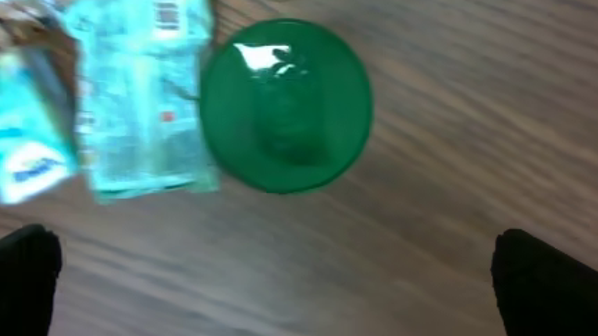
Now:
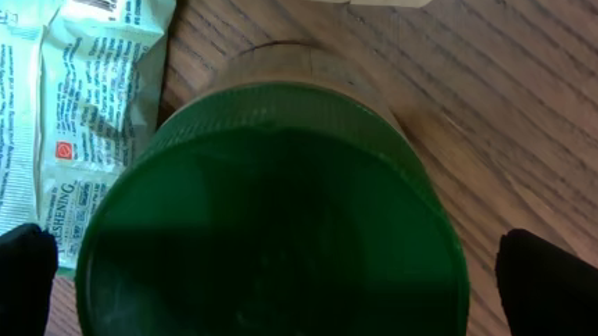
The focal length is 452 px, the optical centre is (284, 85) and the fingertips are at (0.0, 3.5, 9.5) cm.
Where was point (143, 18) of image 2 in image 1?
[197, 30]
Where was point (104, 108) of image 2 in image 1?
[185, 85]
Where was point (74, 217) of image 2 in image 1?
[181, 152]
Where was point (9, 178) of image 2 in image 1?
[139, 139]
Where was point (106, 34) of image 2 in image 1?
[178, 43]
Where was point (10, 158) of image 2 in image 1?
[137, 128]
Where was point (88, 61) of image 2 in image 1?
[171, 61]
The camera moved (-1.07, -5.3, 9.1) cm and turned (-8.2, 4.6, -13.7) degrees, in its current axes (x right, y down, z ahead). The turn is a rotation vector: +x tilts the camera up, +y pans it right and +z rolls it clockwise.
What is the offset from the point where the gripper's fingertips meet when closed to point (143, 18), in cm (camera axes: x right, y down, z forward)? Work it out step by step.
Match in image 1: (197, 30)
Lens distortion: small
Without the rotation = (197, 30) rotated by (8.2, -4.6, 13.7) degrees = (180, -63)
Disparity in y = -63 − 18 = -81 px
Pixels from centre = -63 − 85 = -148 px
Depth = (focal length × move down − pixels from centre × move ahead) ÷ disparity = (452 × (-5.3) − (-148) × 9.1) ÷ (-81) = (-2395.6 − (-1346.8)) ÷ (-81) = -1048.8 ÷ (-81) = 12.9 cm
Right of the camera = (x − centre x) × depth ÷ focal length = (143 − 284) × 12.9 ÷ 452 = -4.0 cm
Down from the camera = (y − centre y) × depth ÷ focal length = (18 − 85) × 12.9 ÷ 452 = -1.9 cm
From the fingertips = (right, down, depth) − fingertips = (-4.0, -1.9, 12.9) − (0.0, 3.5, 9.5) = (-4.0, -5.4, 3.4) cm
Would closing now pinch that exact spot? no
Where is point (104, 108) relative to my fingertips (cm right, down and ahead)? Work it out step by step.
Match in image 1: (185, 85)
Lens distortion: small
Without the rotation = (185, 85) rotated by (8.2, -4.6, 13.7) degrees = (156, -9)
Disparity in y = -9 − 108 = -117 px
Pixels from centre = -9 − 85 = -94 px
Depth = (focal length × move down − pixels from centre × move ahead) ÷ disparity = (452 × (-5.3) − (-94) × 9.1) ÷ (-117) = (-2395.6 − (-855.4)) ÷ (-117) = -1540.2 ÷ (-117) = 13.2 cm
Right of the camera = (x − centre x) × depth ÷ focal length = (104 − 284) × 13.2 ÷ 452 = -5.3 cm
Down from the camera = (y − centre y) × depth ÷ focal length = (108 − 85) × 13.2 ÷ 452 = 0.7 cm
From the fingertips = (right, down, depth) − fingertips = (-5.3, 0.7, 13.2) − (0.0, 3.5, 9.5) = (-5.3, -2.8, 3.7) cm
Would closing now pinch that exact spot? no
